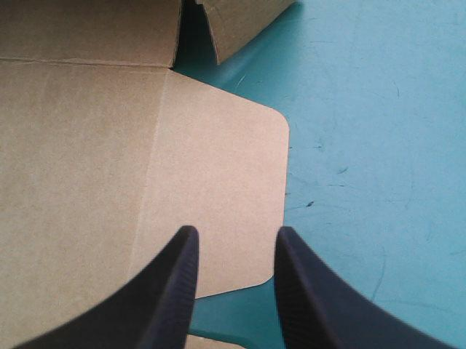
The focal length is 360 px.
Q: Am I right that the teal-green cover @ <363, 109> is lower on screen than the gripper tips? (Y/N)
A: N.
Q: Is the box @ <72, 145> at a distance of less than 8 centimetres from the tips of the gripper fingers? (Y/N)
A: N.
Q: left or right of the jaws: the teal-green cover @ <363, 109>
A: Right.
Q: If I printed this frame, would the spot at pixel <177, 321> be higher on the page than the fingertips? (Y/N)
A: N.
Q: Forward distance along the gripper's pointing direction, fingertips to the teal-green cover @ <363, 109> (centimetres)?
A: 15.5 centimetres.
